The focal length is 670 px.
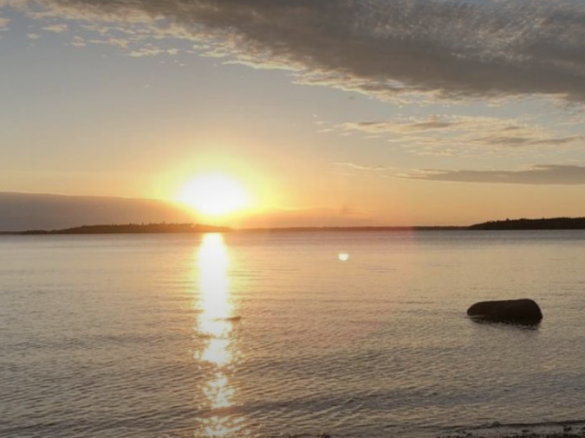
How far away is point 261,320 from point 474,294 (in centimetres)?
2495

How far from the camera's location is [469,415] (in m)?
22.4

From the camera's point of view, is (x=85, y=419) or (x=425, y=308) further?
(x=425, y=308)

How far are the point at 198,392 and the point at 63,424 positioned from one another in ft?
17.8

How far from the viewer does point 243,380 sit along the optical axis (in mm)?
27730

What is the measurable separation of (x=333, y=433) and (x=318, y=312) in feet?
95.7

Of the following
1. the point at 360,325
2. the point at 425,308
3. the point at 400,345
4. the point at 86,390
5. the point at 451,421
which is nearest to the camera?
the point at 451,421

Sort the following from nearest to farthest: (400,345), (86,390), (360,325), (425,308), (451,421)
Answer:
(451,421) → (86,390) → (400,345) → (360,325) → (425,308)

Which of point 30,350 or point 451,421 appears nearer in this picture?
point 451,421

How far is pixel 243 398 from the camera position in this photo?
2487 cm

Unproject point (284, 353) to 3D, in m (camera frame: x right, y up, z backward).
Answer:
(-0.38, -6.73, -33.48)

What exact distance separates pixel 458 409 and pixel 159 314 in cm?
3183

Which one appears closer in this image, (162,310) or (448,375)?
(448,375)

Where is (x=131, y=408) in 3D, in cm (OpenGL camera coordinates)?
(-571, -671, -2386)

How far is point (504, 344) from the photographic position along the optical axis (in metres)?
35.4

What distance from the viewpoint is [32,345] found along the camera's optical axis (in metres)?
36.6

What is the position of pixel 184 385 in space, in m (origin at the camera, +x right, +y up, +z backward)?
(-4.35, -6.71, -27.04)

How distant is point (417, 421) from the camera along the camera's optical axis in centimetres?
2191

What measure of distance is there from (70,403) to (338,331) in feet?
61.7

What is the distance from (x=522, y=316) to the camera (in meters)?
43.7

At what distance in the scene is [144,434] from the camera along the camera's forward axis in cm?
2103

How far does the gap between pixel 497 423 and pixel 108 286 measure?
6384 centimetres

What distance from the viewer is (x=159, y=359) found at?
3250 cm
